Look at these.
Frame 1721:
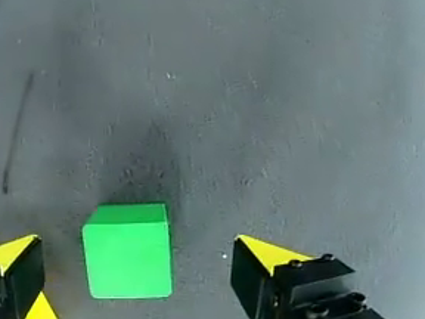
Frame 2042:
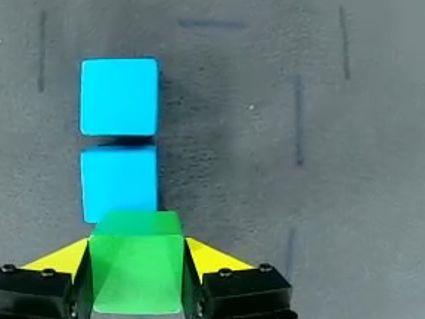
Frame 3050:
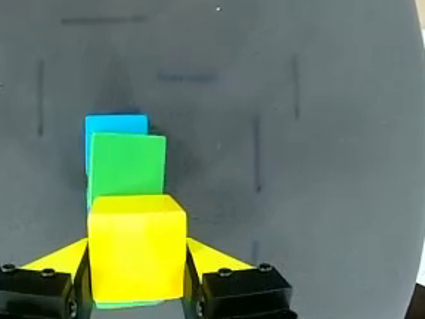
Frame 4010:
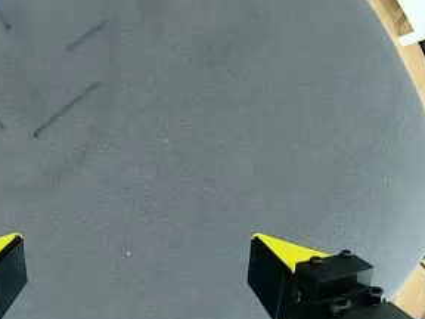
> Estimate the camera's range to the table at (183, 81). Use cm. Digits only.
21.3
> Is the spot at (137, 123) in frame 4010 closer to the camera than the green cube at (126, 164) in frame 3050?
No.
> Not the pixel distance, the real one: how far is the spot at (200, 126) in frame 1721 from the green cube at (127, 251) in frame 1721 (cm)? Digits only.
6.2
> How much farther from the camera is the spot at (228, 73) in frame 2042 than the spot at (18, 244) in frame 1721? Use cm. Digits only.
5.7
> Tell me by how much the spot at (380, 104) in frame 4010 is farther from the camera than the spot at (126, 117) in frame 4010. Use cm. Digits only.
6.7
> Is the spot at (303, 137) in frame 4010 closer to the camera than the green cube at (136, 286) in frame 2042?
No.
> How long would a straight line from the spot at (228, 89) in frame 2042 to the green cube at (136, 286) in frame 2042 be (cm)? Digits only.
9.8
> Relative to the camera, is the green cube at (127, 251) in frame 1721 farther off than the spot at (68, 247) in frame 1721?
No.
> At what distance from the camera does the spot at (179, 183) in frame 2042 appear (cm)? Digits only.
15.1
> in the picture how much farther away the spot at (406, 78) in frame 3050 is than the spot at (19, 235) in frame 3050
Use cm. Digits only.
7.7
